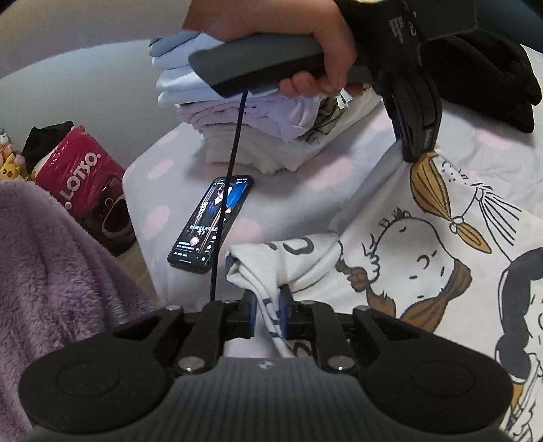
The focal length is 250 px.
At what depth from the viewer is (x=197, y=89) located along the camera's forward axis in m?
0.269

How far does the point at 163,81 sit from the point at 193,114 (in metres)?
0.080

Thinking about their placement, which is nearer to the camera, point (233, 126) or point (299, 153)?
point (299, 153)

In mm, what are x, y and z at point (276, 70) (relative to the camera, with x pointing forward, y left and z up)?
(131, -6, 94)

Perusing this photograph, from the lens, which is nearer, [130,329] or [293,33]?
[130,329]

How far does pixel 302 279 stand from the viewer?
19.9 centimetres

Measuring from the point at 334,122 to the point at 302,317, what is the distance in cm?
25.8

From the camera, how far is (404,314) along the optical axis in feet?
0.560

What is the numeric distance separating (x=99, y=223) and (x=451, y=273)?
134.9 centimetres

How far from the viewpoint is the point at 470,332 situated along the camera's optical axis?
5.59 inches

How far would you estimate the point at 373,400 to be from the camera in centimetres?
4.2

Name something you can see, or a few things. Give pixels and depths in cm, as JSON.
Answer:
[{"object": "cartoon-print garment", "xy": [424, 238], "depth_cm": 20.3}]

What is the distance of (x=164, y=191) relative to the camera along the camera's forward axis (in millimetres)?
456

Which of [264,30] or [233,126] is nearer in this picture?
[264,30]

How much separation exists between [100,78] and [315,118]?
1.420 meters

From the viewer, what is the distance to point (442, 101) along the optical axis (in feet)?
1.087

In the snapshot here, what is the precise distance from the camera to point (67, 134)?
906 millimetres

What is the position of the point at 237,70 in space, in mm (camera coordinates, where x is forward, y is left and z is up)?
(129, 18, 93)
